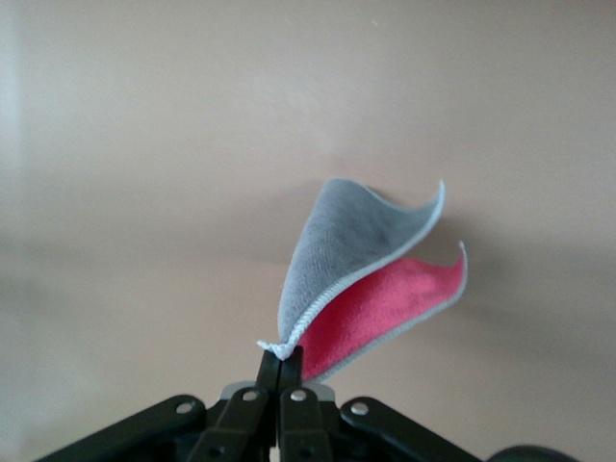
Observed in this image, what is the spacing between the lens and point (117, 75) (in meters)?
0.485

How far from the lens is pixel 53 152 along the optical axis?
0.532 metres

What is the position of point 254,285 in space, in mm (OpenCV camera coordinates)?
(-72, 69, 484)

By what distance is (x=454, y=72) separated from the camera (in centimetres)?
38.4

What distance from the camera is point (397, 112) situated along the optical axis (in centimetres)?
40.5

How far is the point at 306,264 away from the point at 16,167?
1.901 ft

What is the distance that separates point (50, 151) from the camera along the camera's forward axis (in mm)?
533

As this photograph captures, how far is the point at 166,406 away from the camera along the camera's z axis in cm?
10.8

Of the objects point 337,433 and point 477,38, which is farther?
point 477,38

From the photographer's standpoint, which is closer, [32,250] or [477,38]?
[477,38]

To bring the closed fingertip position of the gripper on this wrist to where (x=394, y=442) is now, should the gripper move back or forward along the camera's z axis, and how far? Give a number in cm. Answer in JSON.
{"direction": "back", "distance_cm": 6.9}

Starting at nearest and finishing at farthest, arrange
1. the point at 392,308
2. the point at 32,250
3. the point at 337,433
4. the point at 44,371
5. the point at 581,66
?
the point at 337,433, the point at 392,308, the point at 581,66, the point at 32,250, the point at 44,371

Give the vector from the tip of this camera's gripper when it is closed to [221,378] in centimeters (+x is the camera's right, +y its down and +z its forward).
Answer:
(-11.4, 14.6, 35.8)

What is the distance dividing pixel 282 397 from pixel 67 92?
0.566 meters

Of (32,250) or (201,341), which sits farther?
(32,250)

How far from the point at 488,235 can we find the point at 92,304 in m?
0.557

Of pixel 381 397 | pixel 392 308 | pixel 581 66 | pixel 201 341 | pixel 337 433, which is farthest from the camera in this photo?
pixel 201 341

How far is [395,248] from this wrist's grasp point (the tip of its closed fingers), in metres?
0.234

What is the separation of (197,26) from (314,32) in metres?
0.147

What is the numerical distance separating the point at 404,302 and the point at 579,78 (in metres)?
0.308

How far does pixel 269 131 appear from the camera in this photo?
0.446 m

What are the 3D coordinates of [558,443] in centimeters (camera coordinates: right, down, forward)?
(28.2, 23.9, 41.9)

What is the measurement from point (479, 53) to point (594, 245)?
22.9cm

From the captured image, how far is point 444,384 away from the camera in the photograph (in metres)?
0.442

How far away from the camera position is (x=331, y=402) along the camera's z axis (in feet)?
0.399

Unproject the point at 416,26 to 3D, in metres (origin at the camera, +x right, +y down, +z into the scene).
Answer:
(0.111, -0.216, 0.387)

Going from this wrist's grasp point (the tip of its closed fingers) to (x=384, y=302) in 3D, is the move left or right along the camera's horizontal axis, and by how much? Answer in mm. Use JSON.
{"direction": "right", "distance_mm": 54}
